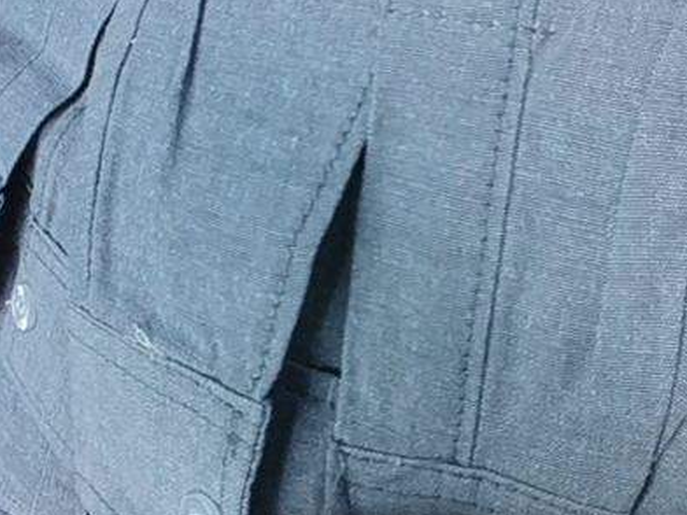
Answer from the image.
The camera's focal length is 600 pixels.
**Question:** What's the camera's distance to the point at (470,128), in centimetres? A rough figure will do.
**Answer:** ~8 cm

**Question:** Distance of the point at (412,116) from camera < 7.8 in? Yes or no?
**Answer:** Yes

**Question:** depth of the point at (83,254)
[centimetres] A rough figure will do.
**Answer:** ~12 cm

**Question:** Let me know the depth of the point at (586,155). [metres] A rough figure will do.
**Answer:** ~0.07 m

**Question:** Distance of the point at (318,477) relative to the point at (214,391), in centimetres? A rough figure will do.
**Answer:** ~2 cm

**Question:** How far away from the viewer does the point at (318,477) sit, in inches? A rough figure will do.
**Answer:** ~4 in

